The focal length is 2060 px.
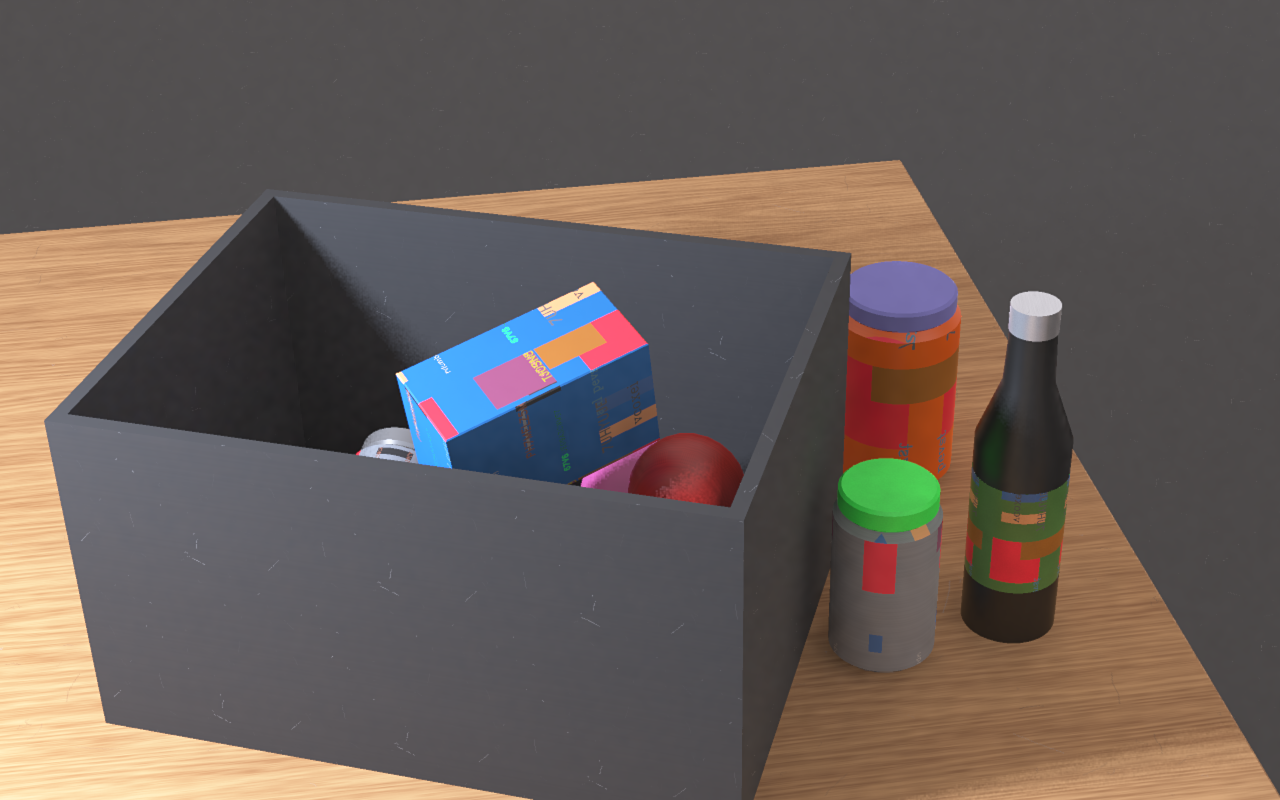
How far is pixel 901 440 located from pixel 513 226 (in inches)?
12.23

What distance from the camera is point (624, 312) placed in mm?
1358

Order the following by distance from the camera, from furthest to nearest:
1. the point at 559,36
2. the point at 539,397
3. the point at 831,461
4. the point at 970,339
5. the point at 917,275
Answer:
the point at 559,36
the point at 970,339
the point at 917,275
the point at 831,461
the point at 539,397

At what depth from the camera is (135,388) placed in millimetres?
1230

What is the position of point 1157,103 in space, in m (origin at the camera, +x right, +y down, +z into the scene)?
(0.968, -0.555, 3.860)

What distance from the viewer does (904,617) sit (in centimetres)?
126.3

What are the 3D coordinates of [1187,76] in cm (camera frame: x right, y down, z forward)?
(105.2, -62.1, 396.4)

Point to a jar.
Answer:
[901,365]

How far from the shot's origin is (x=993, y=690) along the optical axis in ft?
4.19

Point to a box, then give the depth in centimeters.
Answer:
(537, 394), 113.6 centimeters

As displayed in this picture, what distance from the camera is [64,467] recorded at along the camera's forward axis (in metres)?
1.16

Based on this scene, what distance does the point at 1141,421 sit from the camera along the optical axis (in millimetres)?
2929

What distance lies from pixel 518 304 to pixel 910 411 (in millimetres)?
279

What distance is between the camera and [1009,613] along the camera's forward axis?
130.2 cm

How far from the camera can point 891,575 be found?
1.24 metres

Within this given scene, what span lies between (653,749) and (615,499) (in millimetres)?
166

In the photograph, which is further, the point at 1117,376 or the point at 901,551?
the point at 1117,376

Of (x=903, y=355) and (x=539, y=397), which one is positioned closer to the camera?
(x=539, y=397)

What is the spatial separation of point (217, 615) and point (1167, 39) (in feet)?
10.87
